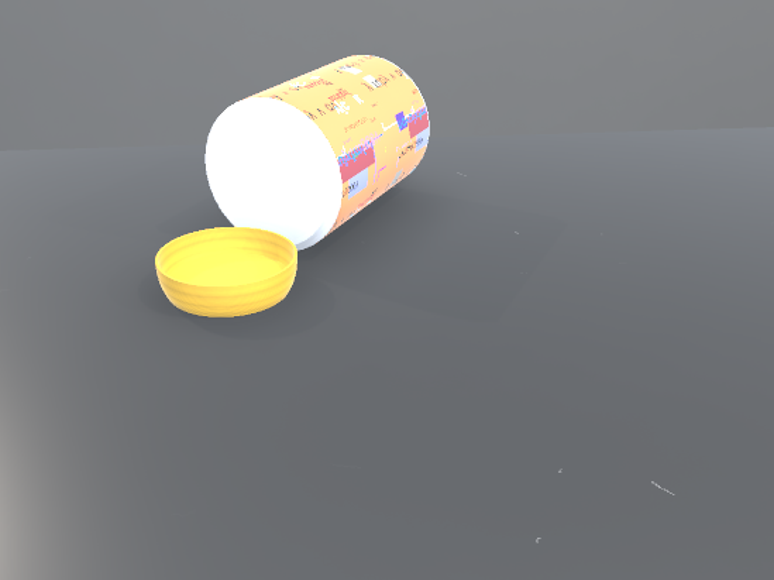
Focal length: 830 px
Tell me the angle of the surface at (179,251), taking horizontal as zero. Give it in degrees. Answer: 83
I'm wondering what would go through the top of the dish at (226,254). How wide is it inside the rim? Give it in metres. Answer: 0.059
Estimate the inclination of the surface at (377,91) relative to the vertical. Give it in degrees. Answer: 51
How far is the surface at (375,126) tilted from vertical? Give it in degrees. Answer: 28
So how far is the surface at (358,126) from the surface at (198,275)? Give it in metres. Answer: 0.101
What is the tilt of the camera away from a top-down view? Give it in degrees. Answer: 63
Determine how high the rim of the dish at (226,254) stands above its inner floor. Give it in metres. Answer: 0.012
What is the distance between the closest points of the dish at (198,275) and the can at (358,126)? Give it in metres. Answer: 0.008
